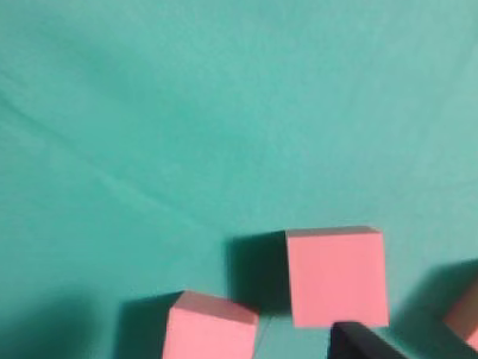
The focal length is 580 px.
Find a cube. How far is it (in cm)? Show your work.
Pixel: (208, 351)
Opposite edges: (165, 341), (251, 357)
Size in the image = √((251 - 165)² + (357 - 341)²) = 87 px
True size ≈ 2.9 cm
Distance = focal length × true size / size in the image = 580 × 2.9 / 87 = 19.3 cm
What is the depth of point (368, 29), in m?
0.218
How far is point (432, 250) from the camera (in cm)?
21.0
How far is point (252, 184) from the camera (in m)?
0.224
